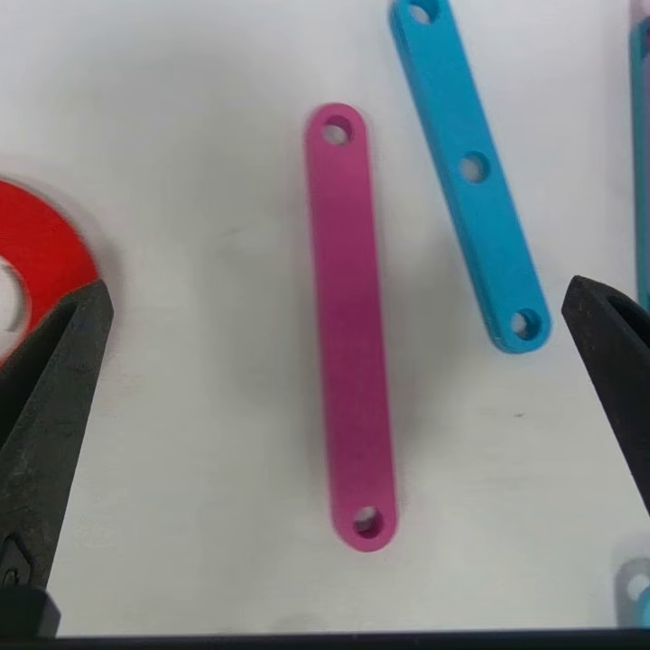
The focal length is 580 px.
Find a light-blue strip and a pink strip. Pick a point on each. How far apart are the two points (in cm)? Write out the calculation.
Light-blue strip: at (471, 171), depth ≈ 18.1 cm
Pink strip: at (349, 326), depth ≈ 16.6 cm
Offset in the image plane ≈ 6.2 cm
Depth offset = 18.1 - 16.6 = 1.5 cm
Total distance = √(offset in the image plane² + depth offset²) = √(6.2² + 1.5²) = 6.4 cm
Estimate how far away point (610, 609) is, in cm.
18.9
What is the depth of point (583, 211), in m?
0.194
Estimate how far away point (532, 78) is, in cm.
19.3
